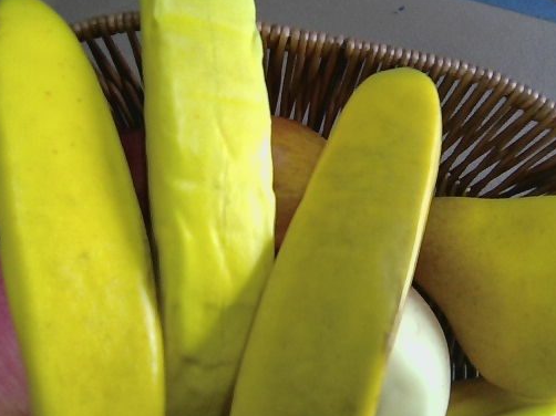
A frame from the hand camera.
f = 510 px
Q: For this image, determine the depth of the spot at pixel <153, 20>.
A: 147 mm.
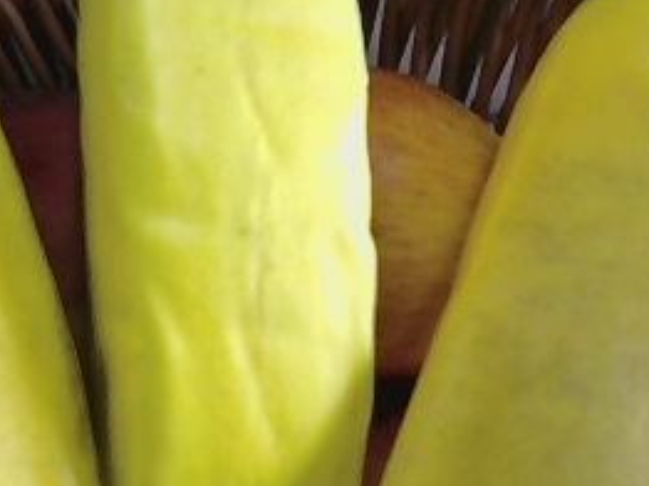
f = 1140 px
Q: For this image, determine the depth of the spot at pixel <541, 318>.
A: 143 mm.
